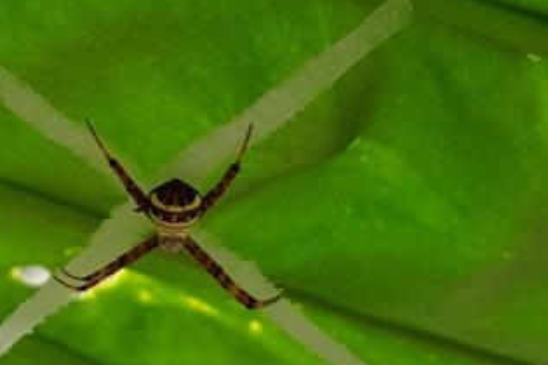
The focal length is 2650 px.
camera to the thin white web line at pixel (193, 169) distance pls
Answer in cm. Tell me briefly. Close to 30.4 centimeters.
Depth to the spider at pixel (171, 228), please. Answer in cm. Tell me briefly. 30.0 centimeters or so.
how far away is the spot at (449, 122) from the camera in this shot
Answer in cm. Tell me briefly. Estimated at 29.2 centimeters.
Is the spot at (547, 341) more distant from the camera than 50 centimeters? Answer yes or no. no
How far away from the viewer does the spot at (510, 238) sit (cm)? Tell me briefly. 30.1 centimeters from the camera.
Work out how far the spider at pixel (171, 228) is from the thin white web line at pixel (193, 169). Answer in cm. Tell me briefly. About 0.8 centimeters apart.
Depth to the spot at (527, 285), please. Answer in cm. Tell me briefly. Maybe 30.8 centimeters.
